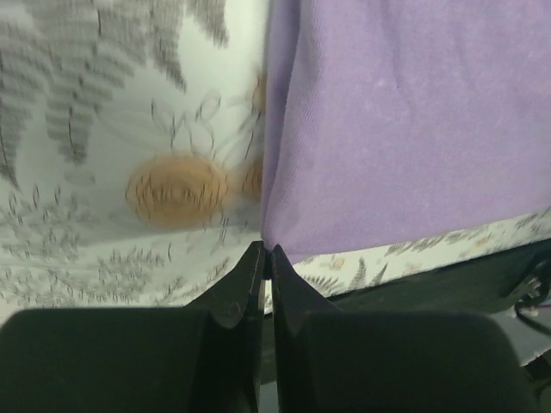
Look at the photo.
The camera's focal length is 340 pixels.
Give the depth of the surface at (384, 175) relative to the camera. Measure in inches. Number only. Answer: 5.9
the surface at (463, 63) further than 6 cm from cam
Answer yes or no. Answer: yes
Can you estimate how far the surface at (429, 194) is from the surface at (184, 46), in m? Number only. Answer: 0.134
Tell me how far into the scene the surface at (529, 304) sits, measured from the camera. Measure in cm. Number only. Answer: 38.0
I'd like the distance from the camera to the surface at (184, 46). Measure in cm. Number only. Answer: 10.1
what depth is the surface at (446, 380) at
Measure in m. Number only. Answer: 0.029
